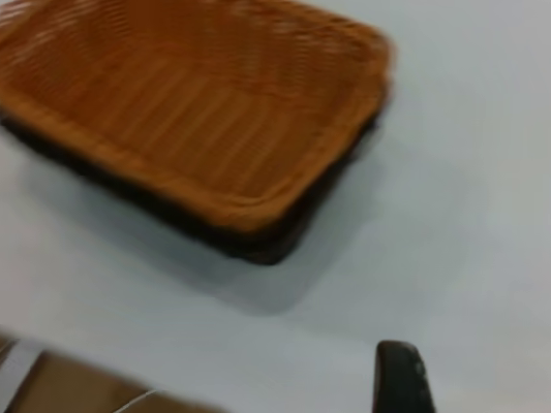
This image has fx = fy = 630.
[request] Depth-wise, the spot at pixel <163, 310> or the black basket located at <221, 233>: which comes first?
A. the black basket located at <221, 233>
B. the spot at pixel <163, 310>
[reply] A. the black basket located at <221, 233>
